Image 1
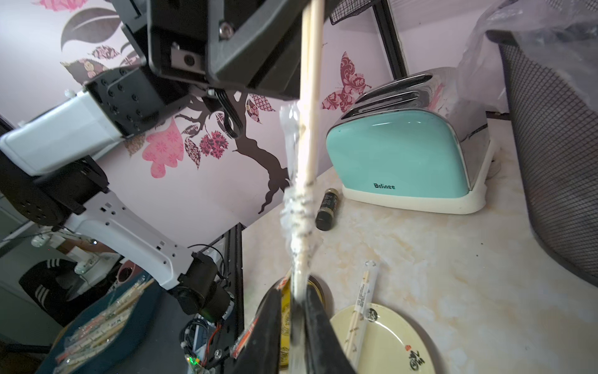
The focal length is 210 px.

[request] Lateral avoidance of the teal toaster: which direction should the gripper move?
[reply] left
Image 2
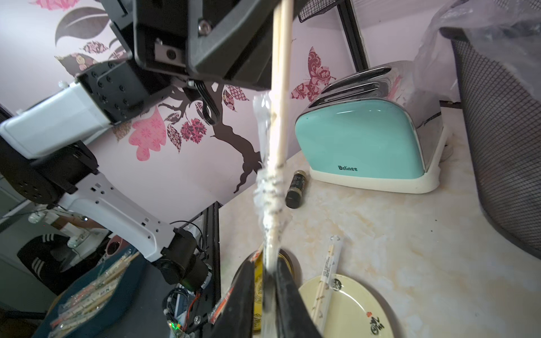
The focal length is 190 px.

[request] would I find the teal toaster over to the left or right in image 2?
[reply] right
